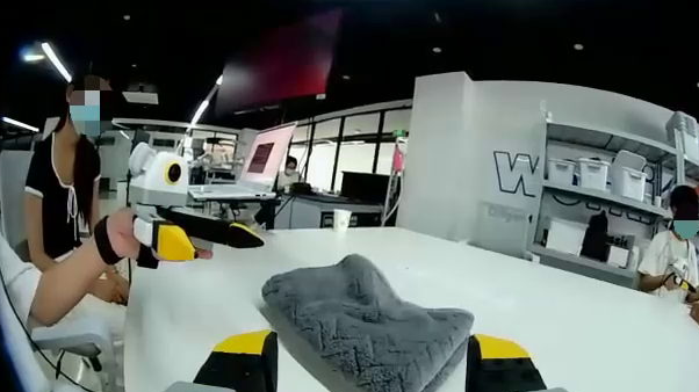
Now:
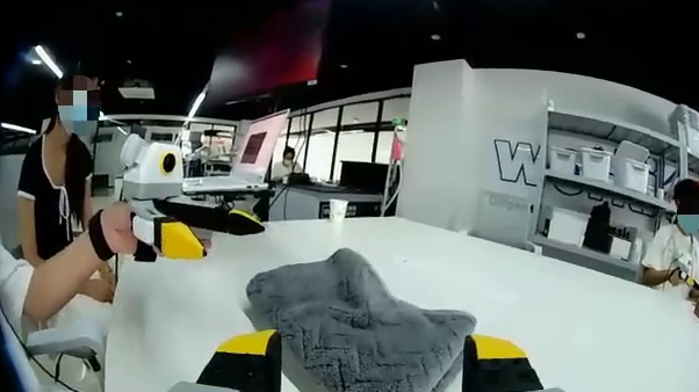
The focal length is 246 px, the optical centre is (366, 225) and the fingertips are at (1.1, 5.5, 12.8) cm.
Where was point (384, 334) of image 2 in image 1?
[393, 328]
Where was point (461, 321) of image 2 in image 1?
[461, 318]
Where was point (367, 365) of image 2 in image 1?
[380, 352]
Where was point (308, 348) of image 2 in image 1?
[326, 339]
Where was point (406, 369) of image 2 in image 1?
[414, 355]
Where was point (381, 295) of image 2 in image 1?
[388, 296]
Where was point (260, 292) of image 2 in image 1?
[277, 292]
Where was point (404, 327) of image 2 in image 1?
[410, 323]
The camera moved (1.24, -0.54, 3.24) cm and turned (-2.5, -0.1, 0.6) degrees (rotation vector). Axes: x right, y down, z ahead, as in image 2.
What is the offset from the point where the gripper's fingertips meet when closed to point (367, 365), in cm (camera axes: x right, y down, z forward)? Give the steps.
In image 1: (380, 352)
Lens distortion: too large to triangulate
Depth by eye ≈ 16.6 cm
Right of the camera ≈ 0.1 cm
Down from the camera ≈ 10.8 cm
Offset = (right, down, depth) − fingertips = (0.1, 10.8, 16.6) − (1.1, 5.5, 12.8) = (-1.0, 5.3, 3.8) cm
Between the fingers? no
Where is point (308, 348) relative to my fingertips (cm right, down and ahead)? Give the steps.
In image 1: (326, 339)
Lens distortion: too large to triangulate
Depth by eye ≈ 18.6 cm
Right of the camera ≈ -4.9 cm
Down from the camera ≈ 10.5 cm
Offset = (right, down, depth) − fingertips = (-4.9, 10.5, 18.6) − (1.1, 5.5, 12.8) = (-6.0, 5.0, 5.8) cm
Between the fingers? no
